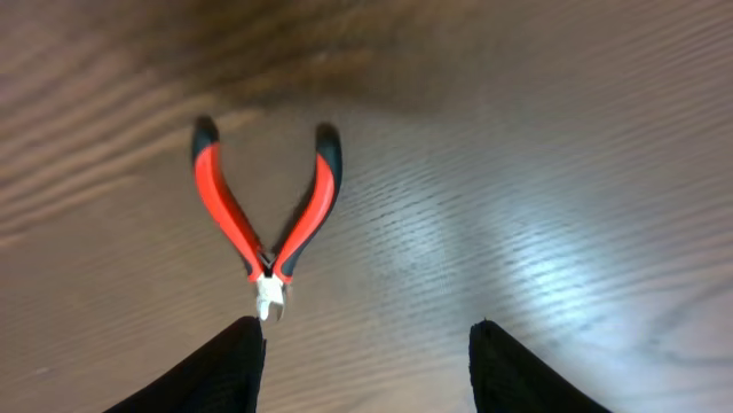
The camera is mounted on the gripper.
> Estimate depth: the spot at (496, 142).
About 17.9 centimeters.
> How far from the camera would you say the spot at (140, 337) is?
About 22.7 centimeters.
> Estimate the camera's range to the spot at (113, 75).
About 17.4 centimeters.
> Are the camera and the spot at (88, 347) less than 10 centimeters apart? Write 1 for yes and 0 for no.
0
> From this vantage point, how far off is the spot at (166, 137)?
About 18.3 centimeters.
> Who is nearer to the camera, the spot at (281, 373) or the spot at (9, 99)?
The spot at (9, 99).
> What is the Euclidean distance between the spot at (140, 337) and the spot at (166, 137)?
About 13.0 centimeters.
